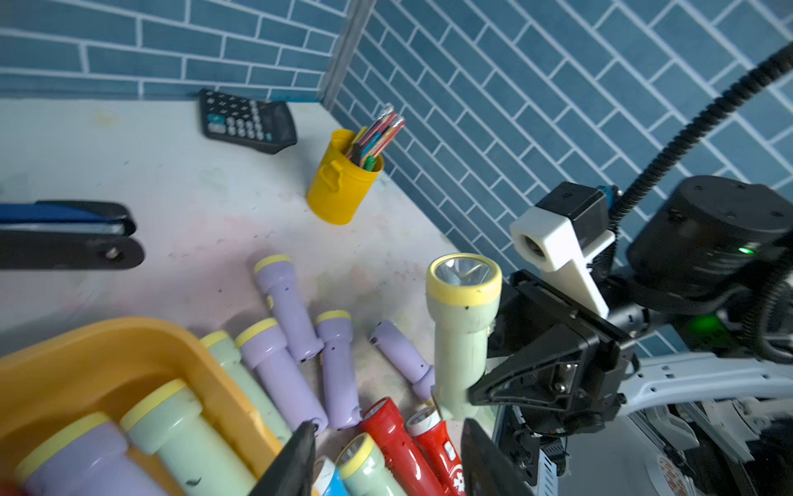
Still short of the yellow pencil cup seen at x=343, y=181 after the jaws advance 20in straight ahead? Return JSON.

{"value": false}

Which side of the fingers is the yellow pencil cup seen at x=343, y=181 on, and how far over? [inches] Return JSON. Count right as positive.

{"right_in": -2.7}

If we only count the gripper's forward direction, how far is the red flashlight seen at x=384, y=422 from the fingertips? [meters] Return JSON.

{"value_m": 0.133}

